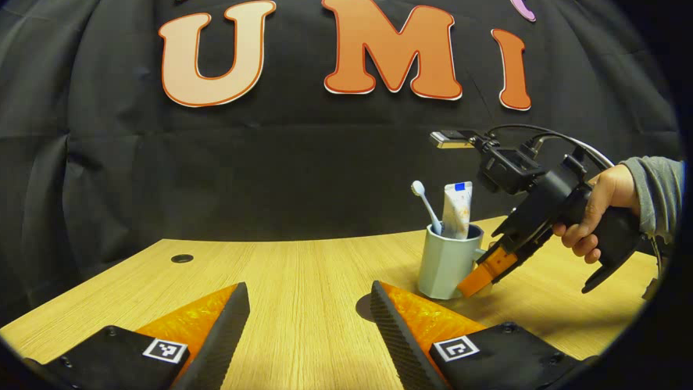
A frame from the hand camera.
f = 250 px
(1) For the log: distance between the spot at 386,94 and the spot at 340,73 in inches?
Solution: approximately 4.9 inches
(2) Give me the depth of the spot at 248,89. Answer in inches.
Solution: approximately 19.0 inches
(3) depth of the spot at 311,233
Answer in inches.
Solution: approximately 25.4 inches
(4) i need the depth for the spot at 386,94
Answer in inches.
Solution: approximately 21.8 inches
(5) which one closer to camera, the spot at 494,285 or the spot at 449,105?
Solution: the spot at 494,285
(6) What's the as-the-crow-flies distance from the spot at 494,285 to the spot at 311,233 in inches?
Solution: approximately 18.3 inches
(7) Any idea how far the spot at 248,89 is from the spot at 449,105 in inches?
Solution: approximately 20.2 inches
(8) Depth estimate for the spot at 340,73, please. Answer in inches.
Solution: approximately 20.1 inches
